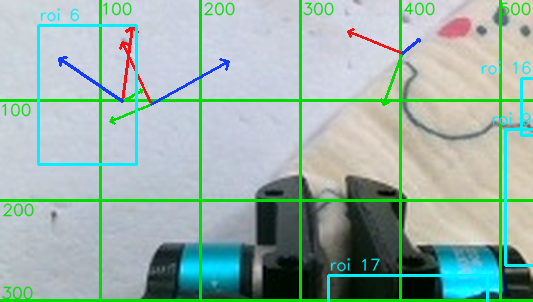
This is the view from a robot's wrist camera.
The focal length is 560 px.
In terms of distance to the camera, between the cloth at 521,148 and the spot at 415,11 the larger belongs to the spot at 415,11.
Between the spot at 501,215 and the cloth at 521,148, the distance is 0.020 meters.
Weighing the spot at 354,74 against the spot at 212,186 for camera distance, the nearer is the spot at 212,186.
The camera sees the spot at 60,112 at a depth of 0.126 meters.
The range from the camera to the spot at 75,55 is 0.135 meters.
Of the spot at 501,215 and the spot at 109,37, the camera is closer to the spot at 501,215.
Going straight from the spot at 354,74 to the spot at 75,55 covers 0.068 meters.
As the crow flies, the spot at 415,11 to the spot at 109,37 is 0.083 meters.
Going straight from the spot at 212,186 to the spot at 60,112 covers 0.038 meters.
